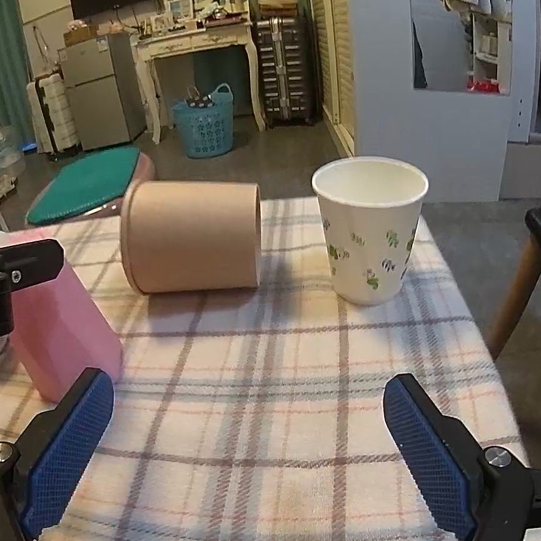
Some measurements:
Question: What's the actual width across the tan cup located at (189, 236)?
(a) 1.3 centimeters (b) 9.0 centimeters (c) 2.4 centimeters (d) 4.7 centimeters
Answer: (b)

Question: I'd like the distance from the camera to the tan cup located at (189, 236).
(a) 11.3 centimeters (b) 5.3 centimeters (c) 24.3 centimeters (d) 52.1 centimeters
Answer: (c)

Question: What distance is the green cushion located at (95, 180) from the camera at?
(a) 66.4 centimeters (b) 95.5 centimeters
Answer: (a)

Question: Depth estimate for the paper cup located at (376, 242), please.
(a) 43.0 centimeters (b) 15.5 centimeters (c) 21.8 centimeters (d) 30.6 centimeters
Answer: (c)

